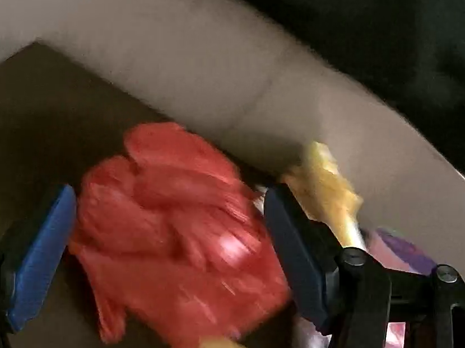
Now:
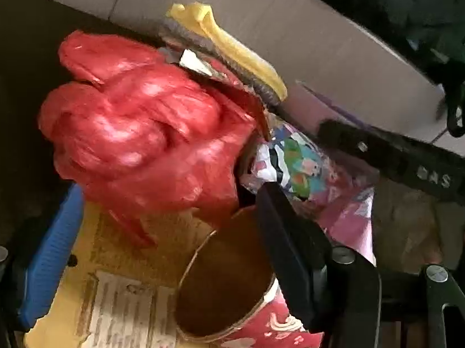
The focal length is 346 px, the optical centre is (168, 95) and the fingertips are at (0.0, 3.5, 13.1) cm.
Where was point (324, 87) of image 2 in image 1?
[413, 232]
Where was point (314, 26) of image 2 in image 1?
[428, 178]
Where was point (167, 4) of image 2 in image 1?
[294, 146]
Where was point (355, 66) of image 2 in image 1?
[452, 214]
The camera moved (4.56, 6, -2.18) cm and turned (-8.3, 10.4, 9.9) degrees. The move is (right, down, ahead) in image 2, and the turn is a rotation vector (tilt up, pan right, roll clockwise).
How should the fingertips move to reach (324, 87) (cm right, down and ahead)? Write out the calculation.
Same point in image 1: (413, 232)
Lens distortion: too large to triangulate
Depth: about 32.5 cm
Right of the camera: about 15.8 cm
Down from the camera: about -0.8 cm
Offset = (right, down, depth) - fingertips = (15.8, -0.8, 32.5) - (0.0, 3.5, 13.1) = (15.8, -4.3, 19.4) cm
If I closed now, would that point be between the fingertips? no
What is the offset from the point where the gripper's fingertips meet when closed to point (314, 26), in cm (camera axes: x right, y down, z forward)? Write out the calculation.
Same point in image 1: (428, 178)
Lens distortion: too large to triangulate
Depth: about 28.0 cm
Right of the camera: about 12.8 cm
Down from the camera: about -6.0 cm
Offset = (right, down, depth) - fingertips = (12.8, -6.0, 28.0) - (0.0, 3.5, 13.1) = (12.8, -9.5, 14.9) cm
If I closed now, would that point be between the fingertips? no
